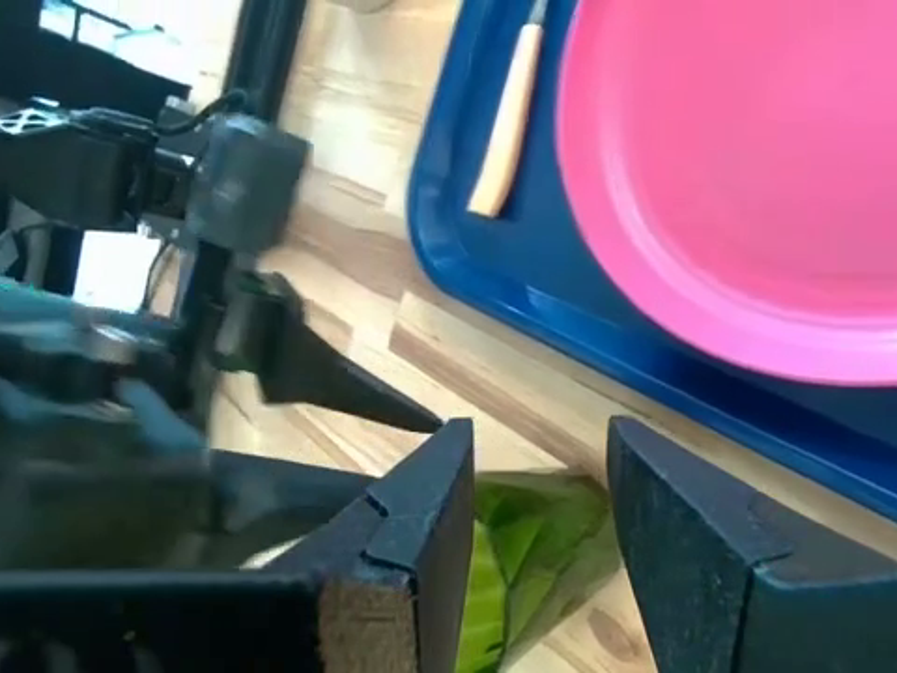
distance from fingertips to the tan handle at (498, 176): 27 centimeters.
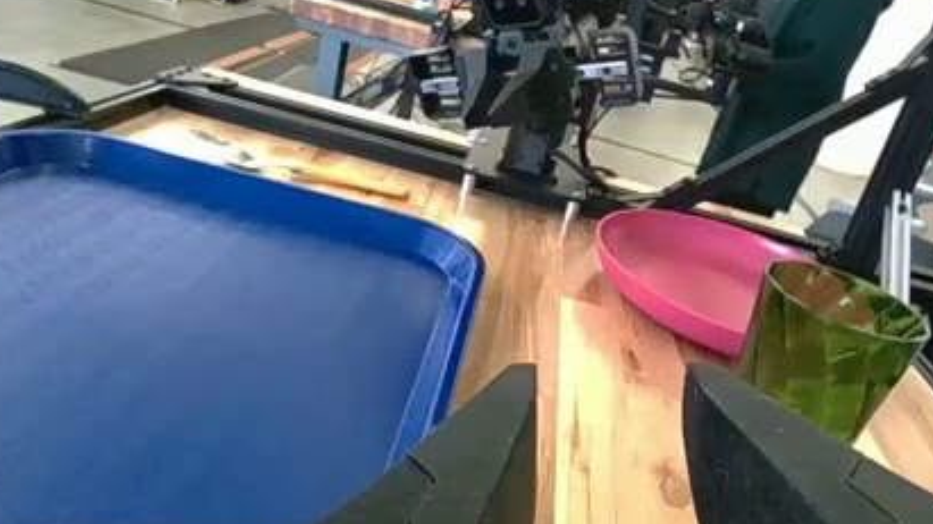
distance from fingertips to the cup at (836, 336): 29 centimeters.
